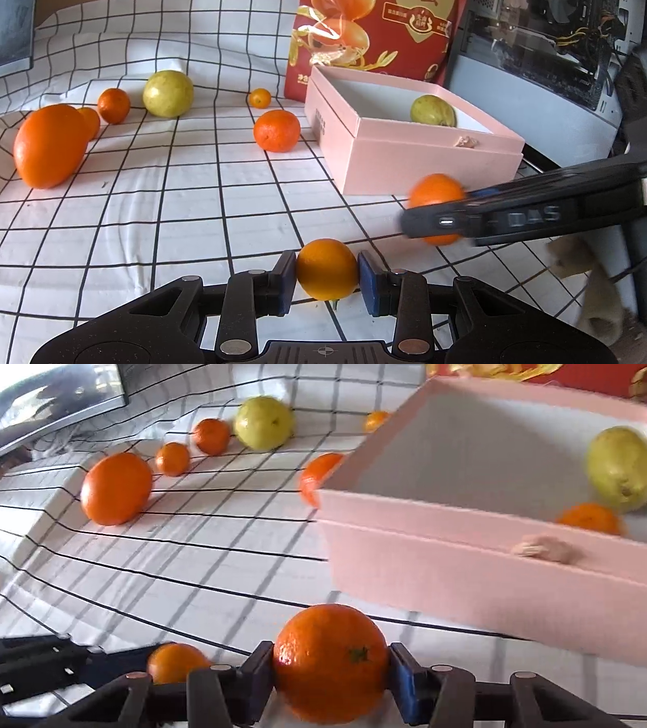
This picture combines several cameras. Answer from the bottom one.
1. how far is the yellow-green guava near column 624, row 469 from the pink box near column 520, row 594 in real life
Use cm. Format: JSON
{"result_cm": 13.6}
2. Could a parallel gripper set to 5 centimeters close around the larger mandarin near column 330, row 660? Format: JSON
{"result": true}
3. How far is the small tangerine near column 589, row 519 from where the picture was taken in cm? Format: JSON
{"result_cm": 16.6}
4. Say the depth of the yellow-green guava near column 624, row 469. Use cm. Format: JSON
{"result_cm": 18.9}
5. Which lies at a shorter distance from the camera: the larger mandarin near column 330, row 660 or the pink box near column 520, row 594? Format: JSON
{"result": "larger mandarin"}
